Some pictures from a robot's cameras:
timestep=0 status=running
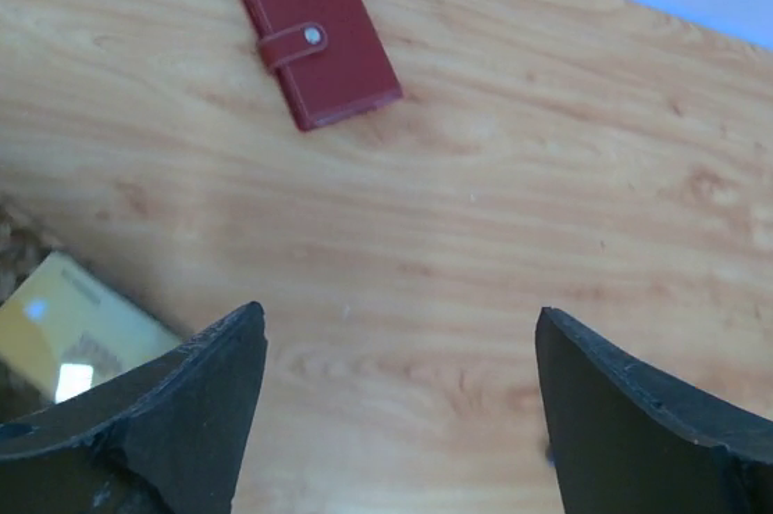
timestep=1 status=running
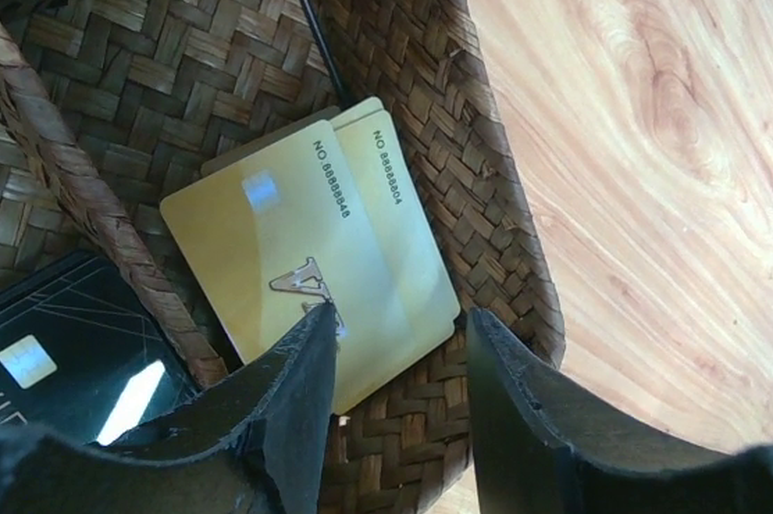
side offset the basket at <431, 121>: 0.9cm to the right.
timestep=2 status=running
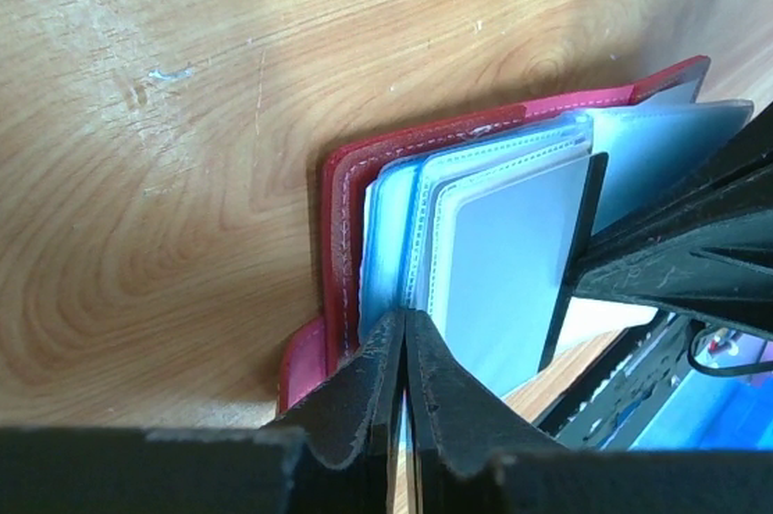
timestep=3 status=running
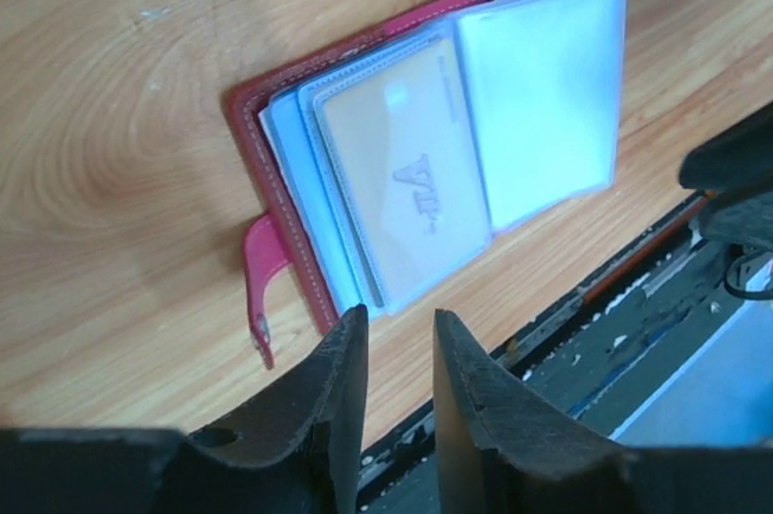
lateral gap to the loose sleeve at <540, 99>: 5.3cm to the right.
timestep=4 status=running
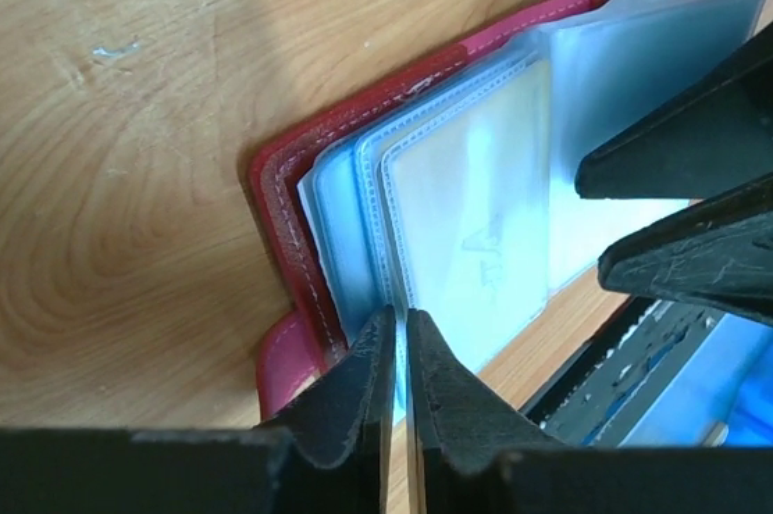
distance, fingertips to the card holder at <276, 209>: 4.7cm.
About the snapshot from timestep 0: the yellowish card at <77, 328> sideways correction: 16.6cm to the left.
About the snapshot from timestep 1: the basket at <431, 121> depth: 17.8cm.
